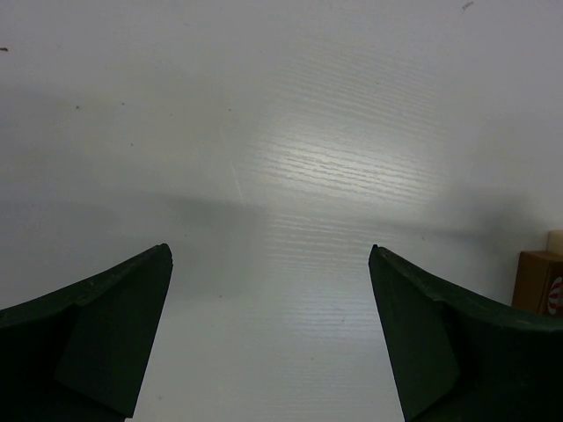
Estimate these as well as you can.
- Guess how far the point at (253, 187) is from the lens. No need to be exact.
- 24cm.
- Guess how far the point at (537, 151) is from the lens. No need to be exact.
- 29cm.
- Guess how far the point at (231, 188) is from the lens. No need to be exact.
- 24cm.
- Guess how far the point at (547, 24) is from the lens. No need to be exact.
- 27cm.
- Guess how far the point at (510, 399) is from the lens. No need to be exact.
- 6cm.
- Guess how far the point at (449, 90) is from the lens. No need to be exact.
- 26cm.
